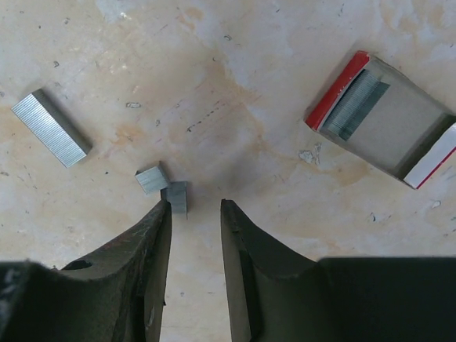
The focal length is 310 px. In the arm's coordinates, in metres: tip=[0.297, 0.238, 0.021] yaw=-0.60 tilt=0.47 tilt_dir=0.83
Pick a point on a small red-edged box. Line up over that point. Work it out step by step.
Small red-edged box: pixel (373, 111)
Where the gripper would land: (196, 196)
Offset right in the picture ≈ 0.083 m
Offset up in the picture ≈ 0.045 m
Picture right, in the arm's axes = (cos(yaw), sin(yaw)) = (cos(-0.60), sin(-0.60)) = (0.825, -0.565)
Picture up, in the arm's axes = (-sin(yaw), cos(yaw)) = (0.565, 0.825)
Move = offset right × picture right + offset up × picture up = 0.083 × (0.825, -0.565) + 0.045 × (0.565, 0.825) = (0.094, -0.010) m
Target = tip + move = (0.297, 0.238) + (0.094, -0.010) = (0.391, 0.228) m
Distance to move = √(0.094² + (-0.010)²) = 0.095 m
Lined up already (within 0.02 m)? 0.095 ≥ 0.02, so no
